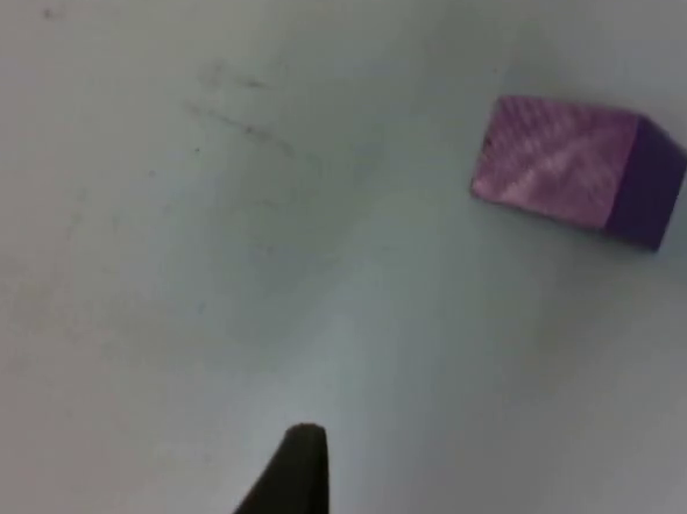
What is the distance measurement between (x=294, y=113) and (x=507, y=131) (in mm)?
61

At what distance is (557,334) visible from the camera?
21.5cm

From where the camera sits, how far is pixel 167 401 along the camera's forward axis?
20.7 centimetres

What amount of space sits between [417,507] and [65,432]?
10.6 centimetres

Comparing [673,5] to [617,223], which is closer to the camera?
[617,223]

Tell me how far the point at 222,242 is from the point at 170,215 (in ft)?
0.054

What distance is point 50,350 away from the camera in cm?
20.5

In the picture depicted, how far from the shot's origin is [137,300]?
0.206 m

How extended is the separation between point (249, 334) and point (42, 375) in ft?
0.196

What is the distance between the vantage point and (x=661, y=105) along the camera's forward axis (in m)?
0.214

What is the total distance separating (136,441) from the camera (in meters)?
0.207

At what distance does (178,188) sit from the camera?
8.10 inches

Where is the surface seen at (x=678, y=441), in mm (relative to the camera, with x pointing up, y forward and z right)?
(-57, 220, 104)

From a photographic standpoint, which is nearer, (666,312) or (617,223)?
(617,223)

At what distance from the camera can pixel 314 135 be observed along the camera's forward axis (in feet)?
0.681

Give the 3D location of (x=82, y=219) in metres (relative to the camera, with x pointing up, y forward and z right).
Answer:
(0.011, 0.204, -0.074)

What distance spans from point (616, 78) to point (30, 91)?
16.8 centimetres

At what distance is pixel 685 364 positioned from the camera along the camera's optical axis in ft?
0.717

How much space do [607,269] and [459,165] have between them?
5.5 cm

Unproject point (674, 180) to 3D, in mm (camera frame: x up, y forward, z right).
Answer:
(22, 204, 94)
